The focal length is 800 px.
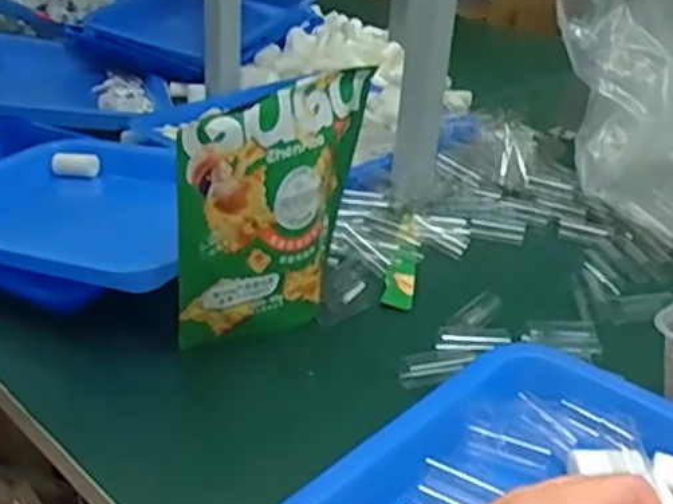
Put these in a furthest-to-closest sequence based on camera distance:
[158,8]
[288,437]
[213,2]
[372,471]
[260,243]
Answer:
1. [158,8]
2. [213,2]
3. [288,437]
4. [260,243]
5. [372,471]

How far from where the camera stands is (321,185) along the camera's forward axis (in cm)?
54.1

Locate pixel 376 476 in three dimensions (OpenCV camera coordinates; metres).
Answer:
(0.020, 0.116, 0.410)

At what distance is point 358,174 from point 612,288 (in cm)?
26.3

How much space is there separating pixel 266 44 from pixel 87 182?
39.5 centimetres

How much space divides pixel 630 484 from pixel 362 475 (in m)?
0.166

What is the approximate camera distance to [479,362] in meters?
0.499

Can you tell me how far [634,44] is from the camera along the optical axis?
67.6 cm

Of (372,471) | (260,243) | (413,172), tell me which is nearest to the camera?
(372,471)

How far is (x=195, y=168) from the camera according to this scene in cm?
46.5

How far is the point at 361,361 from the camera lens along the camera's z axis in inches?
23.29

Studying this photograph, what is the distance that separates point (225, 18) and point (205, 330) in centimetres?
50.9

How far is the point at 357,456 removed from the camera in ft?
1.357

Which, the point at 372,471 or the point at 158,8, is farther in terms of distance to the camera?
the point at 158,8

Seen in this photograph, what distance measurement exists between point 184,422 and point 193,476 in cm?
4.1

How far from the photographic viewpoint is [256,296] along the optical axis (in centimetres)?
54.3

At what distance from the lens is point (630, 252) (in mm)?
707

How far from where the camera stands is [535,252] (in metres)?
0.679

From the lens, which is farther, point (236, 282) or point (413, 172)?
point (413, 172)

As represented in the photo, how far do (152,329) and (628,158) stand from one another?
42.6 centimetres

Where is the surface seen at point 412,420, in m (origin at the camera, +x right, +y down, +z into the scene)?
(0.042, 0.094, 0.443)

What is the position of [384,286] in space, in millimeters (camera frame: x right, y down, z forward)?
(37, 27, 622)

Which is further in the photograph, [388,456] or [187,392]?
[187,392]
